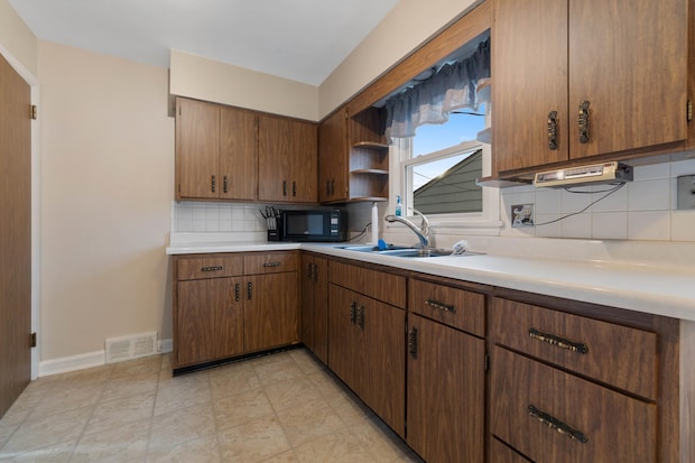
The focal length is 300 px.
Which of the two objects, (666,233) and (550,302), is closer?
(550,302)

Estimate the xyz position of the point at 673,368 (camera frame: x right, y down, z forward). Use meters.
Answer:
(0.66, 0.28, 0.60)

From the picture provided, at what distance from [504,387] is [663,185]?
89 cm

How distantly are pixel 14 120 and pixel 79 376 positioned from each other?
1734 millimetres

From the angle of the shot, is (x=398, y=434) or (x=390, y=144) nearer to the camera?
(x=398, y=434)

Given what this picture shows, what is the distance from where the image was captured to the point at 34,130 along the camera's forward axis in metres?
2.11

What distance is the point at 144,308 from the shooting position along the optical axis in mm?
2498

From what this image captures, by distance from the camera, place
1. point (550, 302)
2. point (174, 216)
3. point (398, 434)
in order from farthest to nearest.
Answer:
1. point (174, 216)
2. point (398, 434)
3. point (550, 302)

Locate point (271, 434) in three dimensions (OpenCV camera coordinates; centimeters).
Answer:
(-38, 103, 152)

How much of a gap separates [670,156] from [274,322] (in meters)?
2.36

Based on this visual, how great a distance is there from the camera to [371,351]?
5.03 feet

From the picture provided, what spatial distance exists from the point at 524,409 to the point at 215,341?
2004 mm

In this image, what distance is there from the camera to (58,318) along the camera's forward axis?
7.32 feet

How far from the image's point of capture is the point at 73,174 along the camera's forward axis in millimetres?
2269

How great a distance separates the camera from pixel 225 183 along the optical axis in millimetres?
2514

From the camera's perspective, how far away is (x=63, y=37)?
2175mm

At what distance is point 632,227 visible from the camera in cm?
109

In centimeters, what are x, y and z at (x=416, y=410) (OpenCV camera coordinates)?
(29, 75, 124)

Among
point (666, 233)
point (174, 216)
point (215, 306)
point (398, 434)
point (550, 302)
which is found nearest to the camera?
point (550, 302)

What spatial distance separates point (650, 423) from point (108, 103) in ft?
11.1

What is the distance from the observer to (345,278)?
178cm

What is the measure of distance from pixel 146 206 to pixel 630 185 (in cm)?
305

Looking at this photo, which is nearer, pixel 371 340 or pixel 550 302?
pixel 550 302
